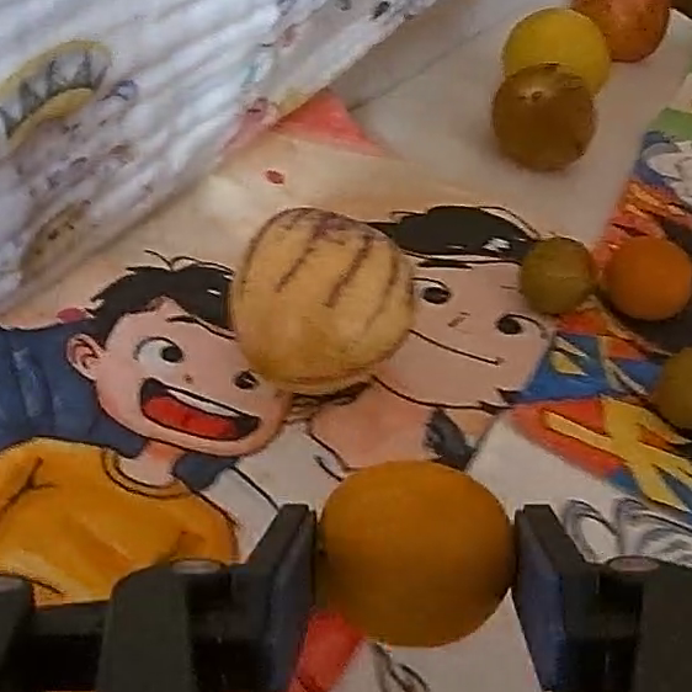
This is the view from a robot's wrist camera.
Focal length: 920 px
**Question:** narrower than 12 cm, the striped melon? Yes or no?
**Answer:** yes

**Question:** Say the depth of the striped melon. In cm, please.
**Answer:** 23.8 cm

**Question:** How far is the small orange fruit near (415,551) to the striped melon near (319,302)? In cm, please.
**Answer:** 11.7 cm

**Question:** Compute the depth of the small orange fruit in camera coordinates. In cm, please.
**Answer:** 13.0 cm

